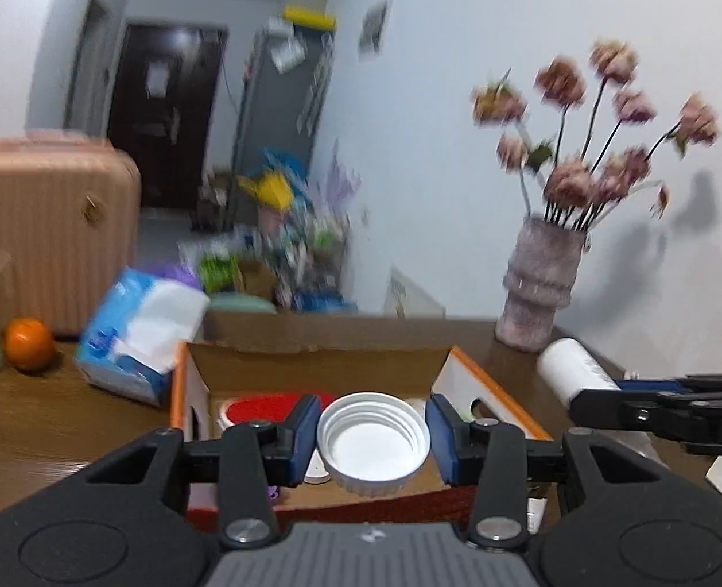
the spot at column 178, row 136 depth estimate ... 415.0 centimetres.
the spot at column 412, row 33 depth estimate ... 170.0 centimetres.
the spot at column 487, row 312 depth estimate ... 122.7 centimetres.
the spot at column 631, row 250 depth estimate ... 75.8 centimetres.
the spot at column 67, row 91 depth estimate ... 246.7 centimetres.
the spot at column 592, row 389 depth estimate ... 18.4 centimetres.
